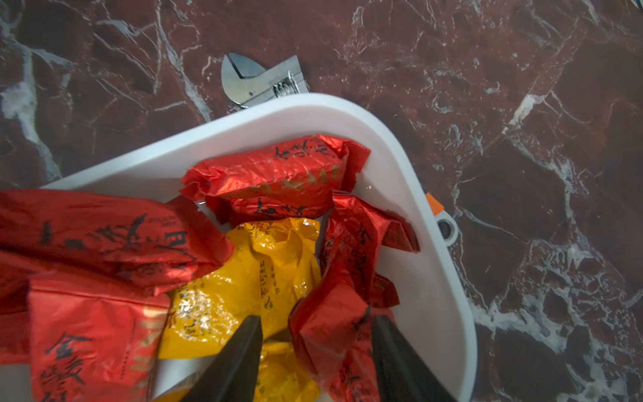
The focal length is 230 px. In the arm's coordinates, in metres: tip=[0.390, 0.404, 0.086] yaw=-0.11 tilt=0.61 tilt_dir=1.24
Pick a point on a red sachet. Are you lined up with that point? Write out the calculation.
Red sachet: pixel (278, 182)
Going straight down, the gripper lands at: (317, 326)
Offset right in the image ≈ -0.019 m
Offset up in the image ≈ 0.059 m
Image right, in the arm's axes = (cos(yaw), sin(yaw)) = (cos(-0.11), sin(-0.11)) = (0.994, -0.110)
Image up, in the arm's axes = (-sin(yaw), cos(yaw)) = (0.110, 0.994)
Move = offset right × image right + offset up × image up = -0.019 × (0.994, -0.110) + 0.059 × (0.110, 0.994) = (-0.012, 0.061) m
New position = tip + move = (0.390, 0.404) + (-0.012, 0.061) = (0.378, 0.465) m
Distance to move = √((-0.012)² + 0.061²) = 0.062 m
Lined up (within 0.02 m)? 0.062 ≥ 0.02, so no
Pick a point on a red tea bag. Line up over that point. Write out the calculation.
Red tea bag: pixel (155, 245)
Going straight down, the gripper lands at: (317, 326)
Offset right in the image ≈ -0.070 m
Offset up in the image ≈ 0.032 m
Image right, in the arm's axes = (cos(yaw), sin(yaw)) = (cos(-0.11), sin(-0.11)) = (0.994, -0.110)
Image up, in the arm's axes = (-sin(yaw), cos(yaw)) = (0.110, 0.994)
Move = offset right × image right + offset up × image up = -0.070 × (0.994, -0.110) + 0.032 × (0.110, 0.994) = (-0.066, 0.040) m
New position = tip + move = (0.390, 0.404) + (-0.066, 0.040) = (0.324, 0.444) m
Distance to move = √((-0.066)² + 0.040²) = 0.077 m
Already lined up (within 0.02 m)? 0.077 ≥ 0.02, so no
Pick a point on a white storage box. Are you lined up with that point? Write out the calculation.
White storage box: pixel (434, 319)
Going straight down, the gripper lands at: (317, 326)
Offset right in the image ≈ 0.064 m
Offset up in the image ≈ -0.005 m (measured parallel to the ground, though from here the point appears above the landing spot)
Image right, in the arm's axes = (cos(yaw), sin(yaw)) = (cos(-0.11), sin(-0.11)) = (0.994, -0.110)
Image up, in the arm's axes = (-sin(yaw), cos(yaw)) = (0.110, 0.994)
Move = offset right × image right + offset up × image up = 0.064 × (0.994, -0.110) + (-0.005) × (0.110, 0.994) = (0.063, -0.012) m
New position = tip + move = (0.390, 0.404) + (0.063, -0.012) = (0.453, 0.392) m
Distance to move = √(0.063² + (-0.012)²) = 0.064 m
Lined up (within 0.02 m)? 0.064 ≥ 0.02, so no
